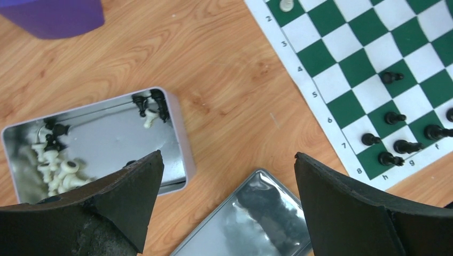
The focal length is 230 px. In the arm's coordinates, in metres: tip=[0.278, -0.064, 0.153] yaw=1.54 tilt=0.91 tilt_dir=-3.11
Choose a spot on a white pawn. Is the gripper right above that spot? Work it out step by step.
White pawn: at (38, 146)
Spot straight below the gripper: (236, 145)
Gap right in the picture: about -0.244 m
Gap up in the picture: about -0.005 m
Picture right, in the arm's axes = (cos(yaw), sin(yaw)) = (cos(1.54), sin(1.54)) = (0.031, 1.000)
Picture up, in the arm's axes = (-sin(yaw), cos(yaw)) = (-1.000, 0.031)
Move = gap right * picture right + gap up * picture up = -0.244 * (0.031, 1.000) + (-0.005) * (-1.000, 0.031) = (-0.003, -0.244) m
Goal = tip + move = (0.278, -0.064) + (-0.003, -0.244) = (0.275, -0.308) m
Length of the move = sqrt((-0.003)^2 + (-0.244)^2) = 0.244 m
Lined up (within 0.02 m)? 0.244 >= 0.02, so no
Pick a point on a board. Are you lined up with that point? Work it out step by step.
Board: at (342, 41)
Spot straight below the gripper: (236, 145)
Gap right in the picture: about 0.129 m
Gap up in the picture: about 0.133 m
Picture right, in the arm's axes = (cos(yaw), sin(yaw)) = (cos(1.54), sin(1.54)) = (0.031, 1.000)
Picture up, in the arm's axes = (-sin(yaw), cos(yaw)) = (-1.000, 0.031)
Move = gap right * picture right + gap up * picture up = 0.129 * (0.031, 1.000) + 0.133 * (-1.000, 0.031) = (-0.129, 0.133) m
Goal = tip + move = (0.278, -0.064) + (-0.129, 0.133) = (0.149, 0.069) m
Length of the move = sqrt((-0.129)^2 + 0.133^2) = 0.185 m
Lined up (within 0.02 m)? 0.185 >= 0.02, so no
